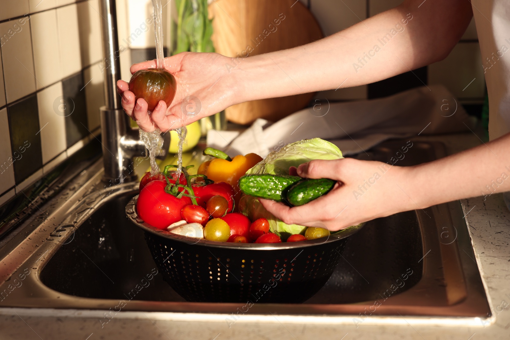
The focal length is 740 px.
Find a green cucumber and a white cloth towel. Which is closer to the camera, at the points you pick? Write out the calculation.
Green cucumber: pixel (267, 185), depth ≈ 70.9 cm
White cloth towel: pixel (354, 122), depth ≈ 113.4 cm
Compare the depths: 70.9 < 113.4
Closer to the camera: green cucumber
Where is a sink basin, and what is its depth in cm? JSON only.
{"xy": [129, 261], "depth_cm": 92.8}
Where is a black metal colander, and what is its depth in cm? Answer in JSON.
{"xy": [242, 265], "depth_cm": 71.0}
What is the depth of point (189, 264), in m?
0.725
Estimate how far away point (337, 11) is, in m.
1.238
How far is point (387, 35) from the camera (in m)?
0.866
